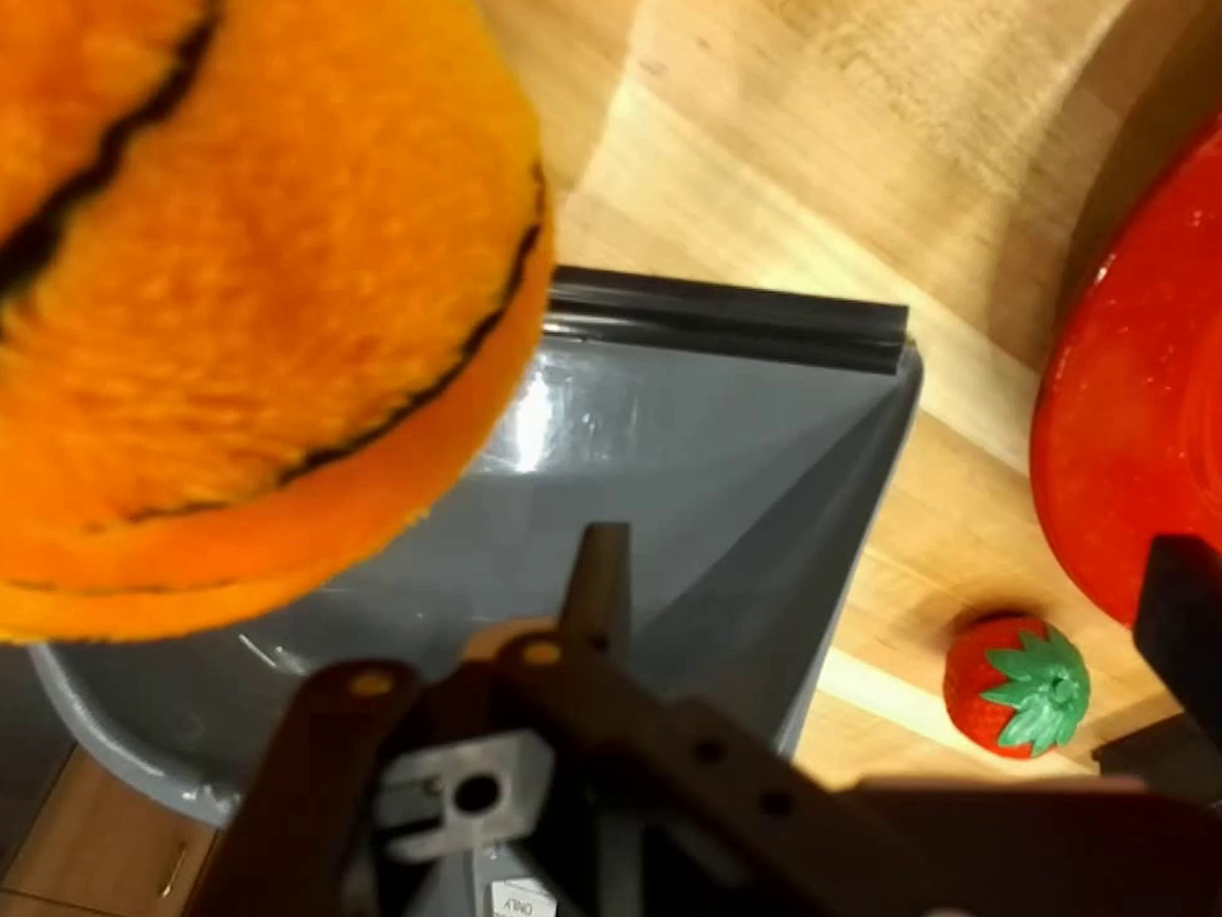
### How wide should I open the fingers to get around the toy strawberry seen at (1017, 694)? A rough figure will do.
Just about 4 centimeters.

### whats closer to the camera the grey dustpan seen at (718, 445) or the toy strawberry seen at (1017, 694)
Looks like the grey dustpan.

